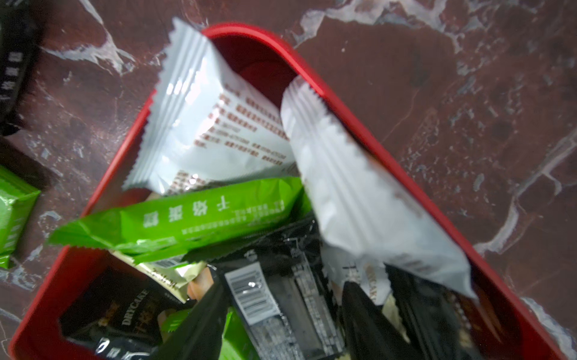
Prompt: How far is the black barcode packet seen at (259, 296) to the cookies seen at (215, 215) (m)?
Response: 0.035 m

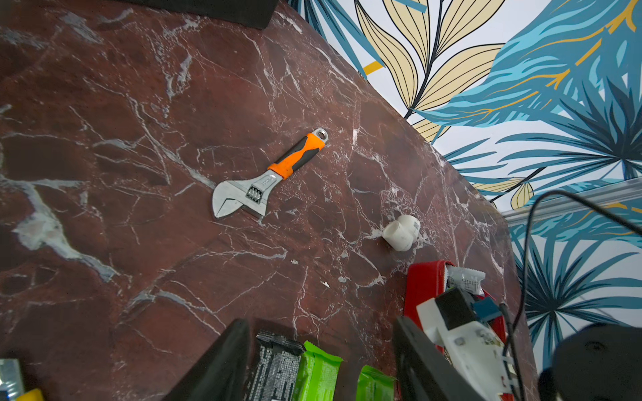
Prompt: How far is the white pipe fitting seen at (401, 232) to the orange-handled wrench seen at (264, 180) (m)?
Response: 0.215 m

